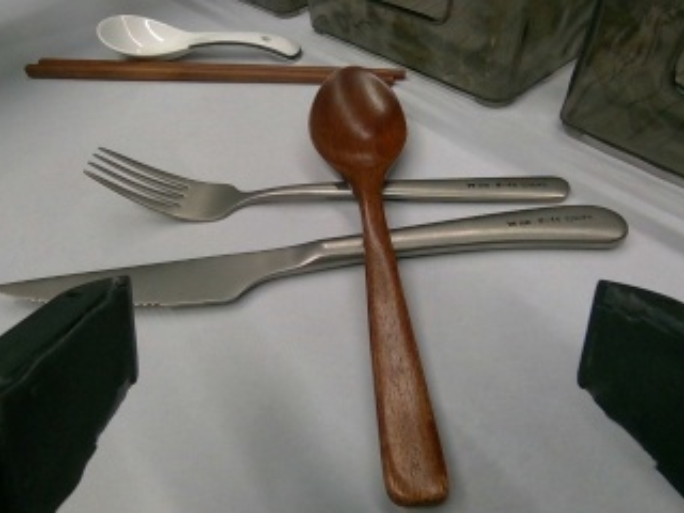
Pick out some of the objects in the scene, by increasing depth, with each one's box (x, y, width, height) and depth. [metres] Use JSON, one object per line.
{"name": "brown wooden spoon", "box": [310, 66, 139, 441], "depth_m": 0.191}
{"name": "gray transparent plastic container", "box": [308, 0, 286, 107], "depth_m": 0.200}
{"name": "silver metal fork", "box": [83, 147, 486, 75], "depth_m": 0.200}
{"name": "white ceramic spoon", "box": [96, 15, 205, 45], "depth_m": 0.299}
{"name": "brown wooden chopstick", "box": [26, 58, 380, 25], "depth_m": 0.307}

